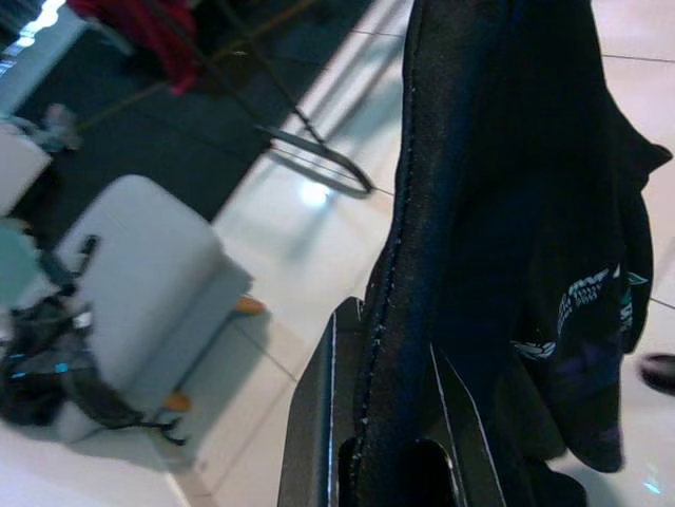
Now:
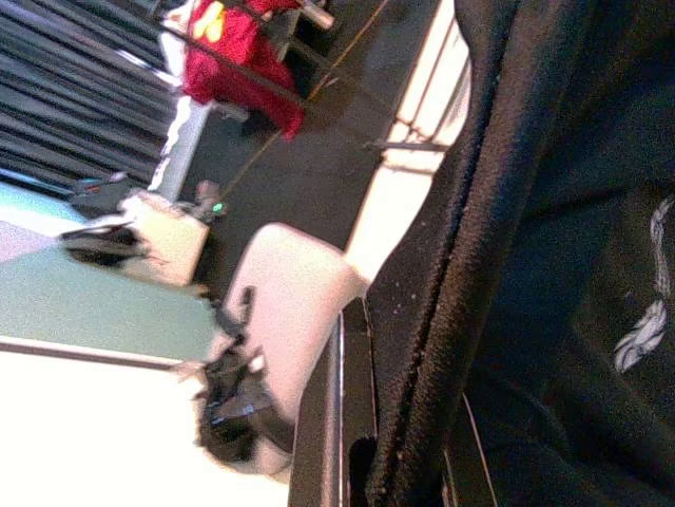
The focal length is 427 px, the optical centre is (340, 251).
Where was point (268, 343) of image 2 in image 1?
[102, 301]
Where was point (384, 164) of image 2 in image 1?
[270, 151]
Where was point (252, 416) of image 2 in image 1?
[64, 376]
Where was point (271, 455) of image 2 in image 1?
[76, 422]
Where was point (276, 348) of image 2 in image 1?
[111, 307]
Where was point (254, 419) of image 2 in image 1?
[66, 380]
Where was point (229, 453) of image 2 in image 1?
[23, 414]
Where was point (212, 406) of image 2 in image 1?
[14, 357]
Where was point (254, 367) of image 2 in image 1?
[79, 323]
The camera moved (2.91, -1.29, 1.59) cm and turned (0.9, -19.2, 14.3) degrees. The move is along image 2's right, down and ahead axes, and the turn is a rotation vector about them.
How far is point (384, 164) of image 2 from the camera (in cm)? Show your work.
In image 1: (270, 151)
Lens distortion: small
With the camera's turn undone = (270, 151) rotated by (-0.9, 19.2, -14.3) degrees = (391, 161)
Parallax in x = 391 - 384 = 7 px, too small to triangulate
Depth ~ 141.8 cm
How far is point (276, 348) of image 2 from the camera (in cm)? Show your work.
In image 1: (111, 307)
Lens distortion: small
With the camera's turn undone = (111, 307) rotated by (-0.9, 19.2, -14.3) degrees = (289, 340)
Parallax in x = 289 - 276 = 13 px
Pixels from centre = 289 - 340 = -51 px
Depth = (focal length * move right - pixels from centre * move ahead) / parallax = (427 * 2.91 - (-51) * 1.59) / 13 = (1242.57 - (-81.09)) / 13 = 1323.66 / 13 = 101.8 cm
